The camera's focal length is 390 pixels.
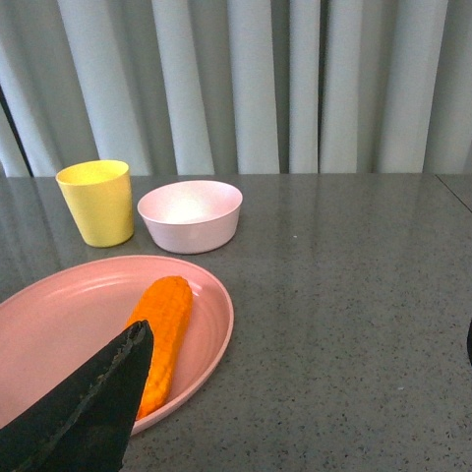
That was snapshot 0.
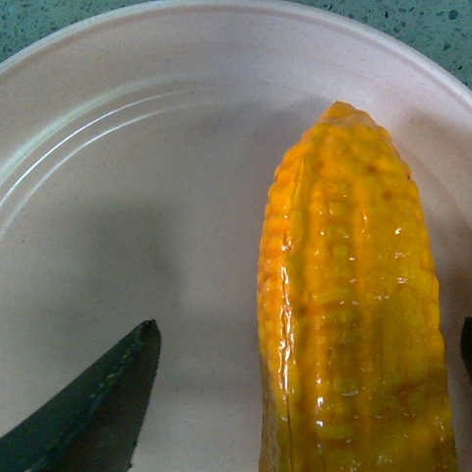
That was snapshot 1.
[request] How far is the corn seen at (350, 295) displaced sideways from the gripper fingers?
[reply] 0.9 centimeters right, roughly.
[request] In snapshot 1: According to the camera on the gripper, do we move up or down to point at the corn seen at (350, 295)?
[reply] Should be up.
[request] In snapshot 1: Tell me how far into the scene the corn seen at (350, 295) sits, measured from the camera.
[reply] Estimated at 8.0 centimeters.
